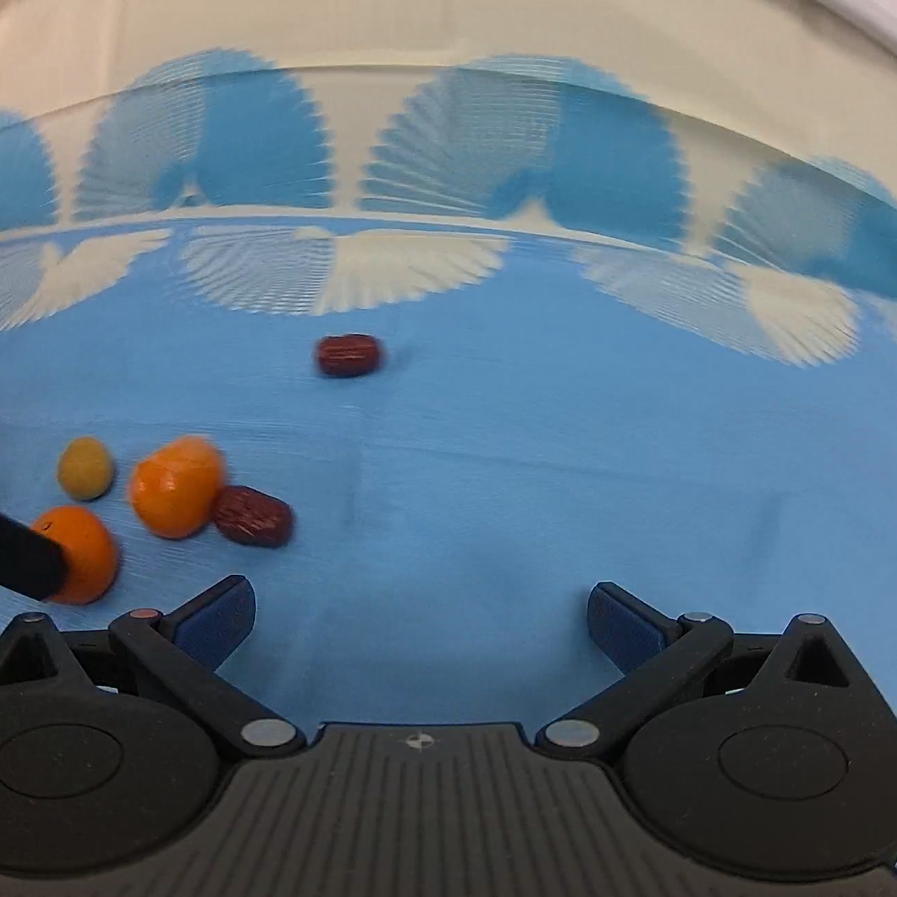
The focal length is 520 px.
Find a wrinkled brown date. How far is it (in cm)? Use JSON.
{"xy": [248, 515], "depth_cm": 17.5}
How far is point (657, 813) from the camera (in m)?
0.040
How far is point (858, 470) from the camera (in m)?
0.200
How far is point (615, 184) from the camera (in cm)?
35.8
